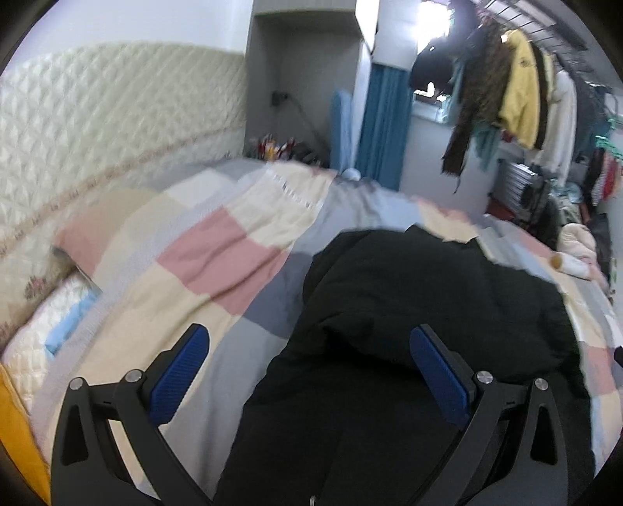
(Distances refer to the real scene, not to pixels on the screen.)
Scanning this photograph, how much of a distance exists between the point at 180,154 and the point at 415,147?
1885mm

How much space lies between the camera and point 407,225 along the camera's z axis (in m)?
0.593

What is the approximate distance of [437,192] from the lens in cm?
194.6

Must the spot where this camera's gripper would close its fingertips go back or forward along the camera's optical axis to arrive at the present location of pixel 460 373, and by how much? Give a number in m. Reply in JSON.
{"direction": "back", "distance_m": 0.066}

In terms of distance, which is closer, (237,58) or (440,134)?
(237,58)

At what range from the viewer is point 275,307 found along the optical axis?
0.347 m

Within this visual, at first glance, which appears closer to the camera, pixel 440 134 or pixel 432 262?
pixel 432 262

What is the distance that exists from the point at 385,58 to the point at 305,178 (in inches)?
60.88

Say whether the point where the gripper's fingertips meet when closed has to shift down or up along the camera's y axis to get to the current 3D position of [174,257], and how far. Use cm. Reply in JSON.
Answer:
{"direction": "up", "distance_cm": 3.4}

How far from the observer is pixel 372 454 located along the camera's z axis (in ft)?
0.499

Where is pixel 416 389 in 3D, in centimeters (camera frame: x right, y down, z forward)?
(11.4, 14.0, 20.6)

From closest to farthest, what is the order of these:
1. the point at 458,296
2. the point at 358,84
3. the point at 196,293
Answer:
the point at 458,296 → the point at 196,293 → the point at 358,84

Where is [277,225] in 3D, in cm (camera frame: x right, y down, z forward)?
(-6.9, -6.8, 51.8)

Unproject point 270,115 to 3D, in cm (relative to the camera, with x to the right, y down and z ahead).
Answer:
(-20.8, -76.9, 113.5)

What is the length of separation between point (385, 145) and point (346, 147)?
984 mm

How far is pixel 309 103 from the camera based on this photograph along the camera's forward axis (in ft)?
3.641

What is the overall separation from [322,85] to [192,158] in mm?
837

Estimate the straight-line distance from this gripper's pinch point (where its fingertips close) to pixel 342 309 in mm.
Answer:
84

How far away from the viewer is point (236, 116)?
2.635ft

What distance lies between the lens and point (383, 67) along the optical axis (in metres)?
1.385

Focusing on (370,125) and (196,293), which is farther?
(370,125)

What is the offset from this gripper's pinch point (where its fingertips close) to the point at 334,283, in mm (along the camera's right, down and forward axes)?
(27, -7, 115)

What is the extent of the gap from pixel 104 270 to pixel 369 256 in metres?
0.403

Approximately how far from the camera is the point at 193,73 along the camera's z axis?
0.510m

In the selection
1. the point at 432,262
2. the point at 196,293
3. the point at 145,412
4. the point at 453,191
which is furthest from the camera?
the point at 453,191

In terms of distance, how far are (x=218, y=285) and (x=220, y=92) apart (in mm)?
721

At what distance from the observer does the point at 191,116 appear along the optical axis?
587 millimetres
